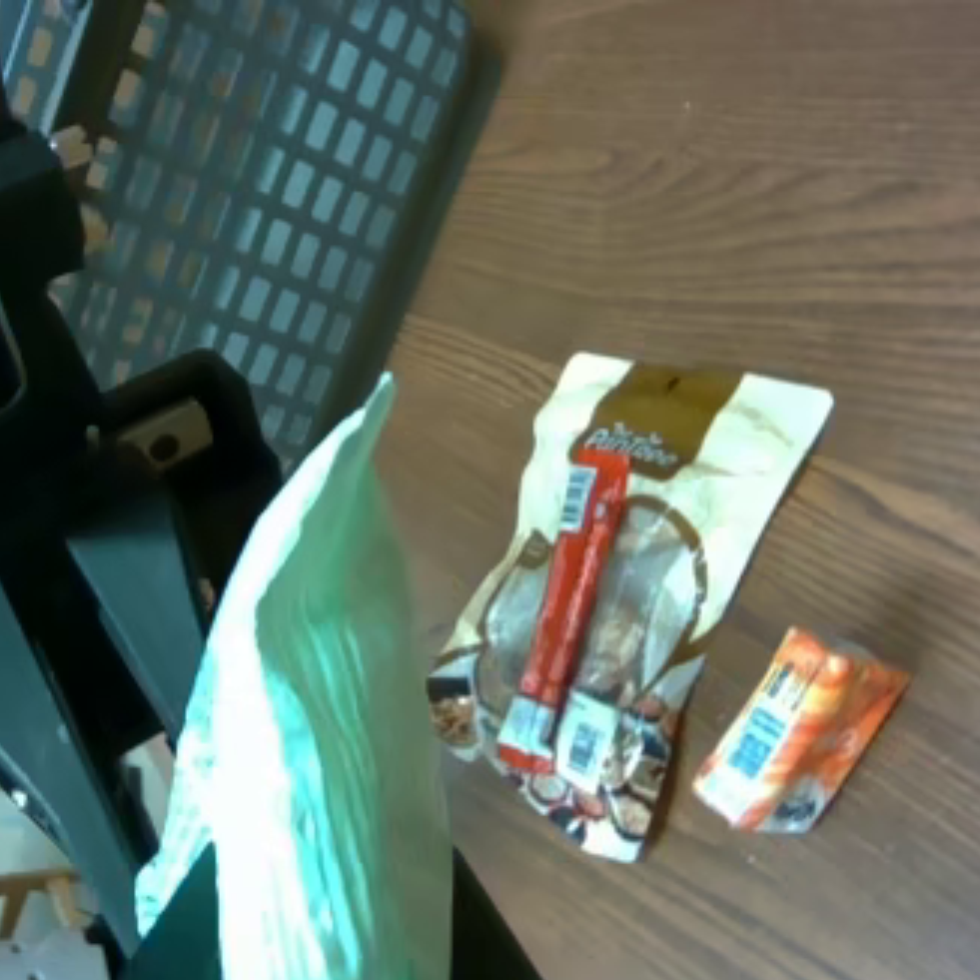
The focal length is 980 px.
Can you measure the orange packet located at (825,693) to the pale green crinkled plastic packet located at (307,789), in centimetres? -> About 31.7 centimetres.
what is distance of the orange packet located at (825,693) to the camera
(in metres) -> I'd estimate 0.337 metres.
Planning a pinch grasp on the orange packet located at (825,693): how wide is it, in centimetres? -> About 7.7 centimetres.
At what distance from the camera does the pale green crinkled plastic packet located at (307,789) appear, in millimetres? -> Roughly 72 millimetres.
